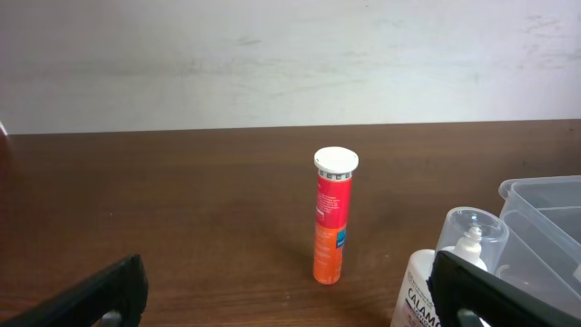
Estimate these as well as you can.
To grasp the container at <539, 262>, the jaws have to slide right.
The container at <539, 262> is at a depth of 24 cm.
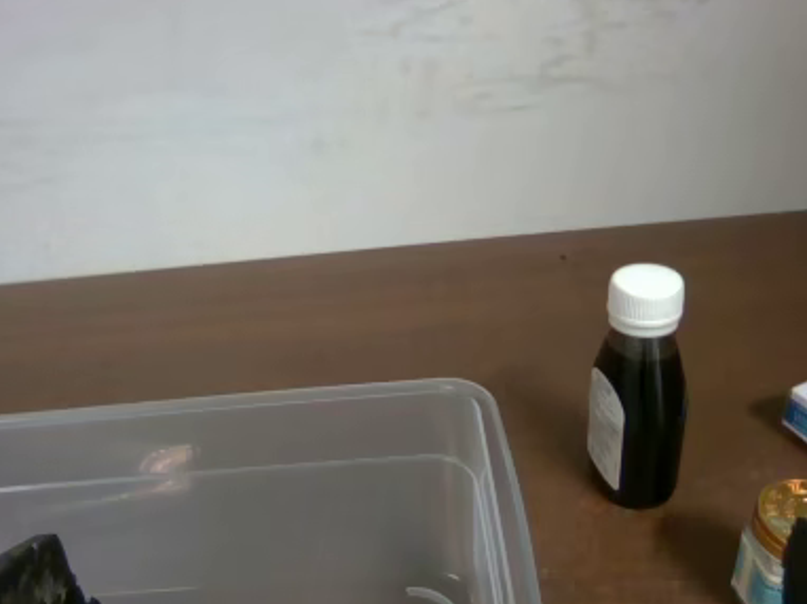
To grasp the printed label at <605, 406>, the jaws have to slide right.
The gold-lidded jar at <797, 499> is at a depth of 26 cm.
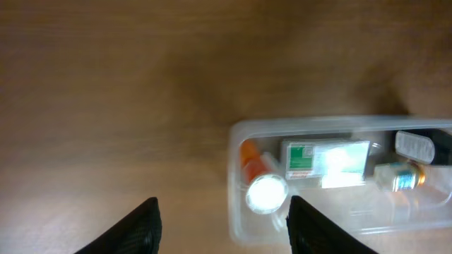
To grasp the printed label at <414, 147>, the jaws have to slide right.
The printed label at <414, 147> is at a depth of 32 cm.
